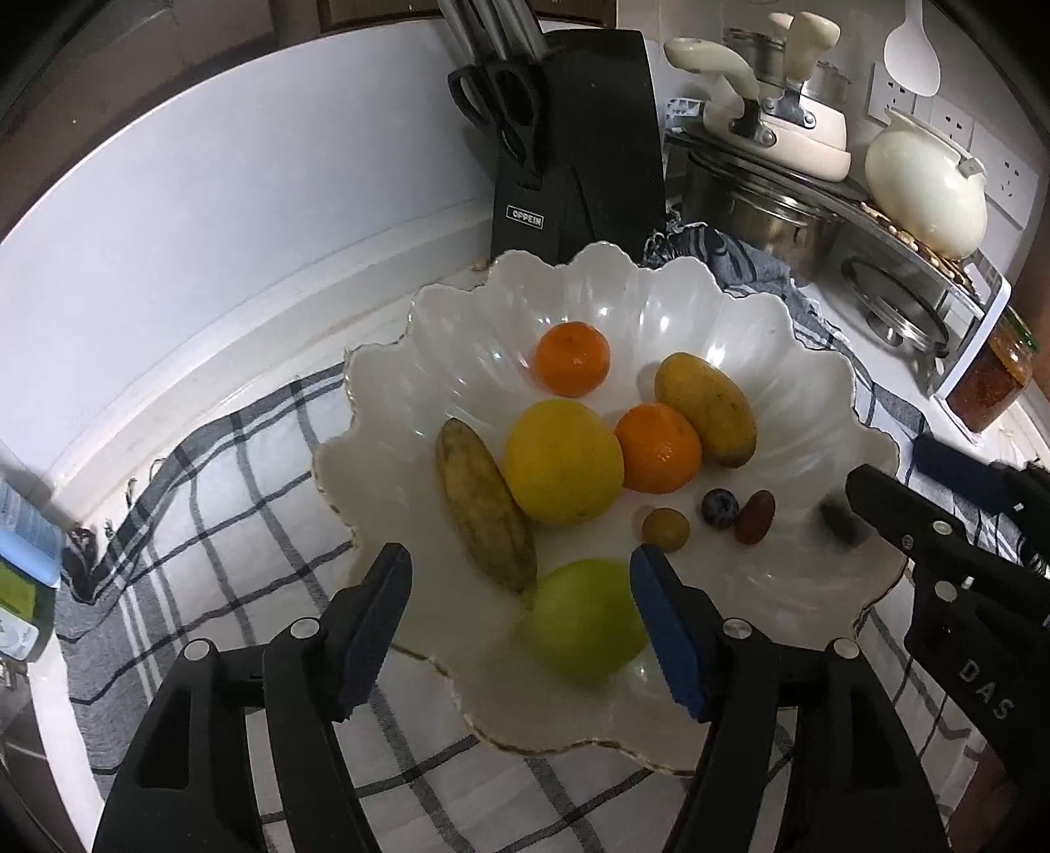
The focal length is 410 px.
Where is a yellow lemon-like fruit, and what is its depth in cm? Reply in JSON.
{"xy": [563, 460], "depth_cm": 16.9}
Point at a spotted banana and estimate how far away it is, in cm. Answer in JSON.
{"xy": [483, 504], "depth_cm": 18.0}
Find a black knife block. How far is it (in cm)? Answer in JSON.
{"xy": [578, 143], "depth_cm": 21.3}
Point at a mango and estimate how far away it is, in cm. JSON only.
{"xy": [706, 409], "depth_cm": 20.1}
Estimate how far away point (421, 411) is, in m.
0.21
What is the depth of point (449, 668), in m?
0.12
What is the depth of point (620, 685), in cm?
13.4
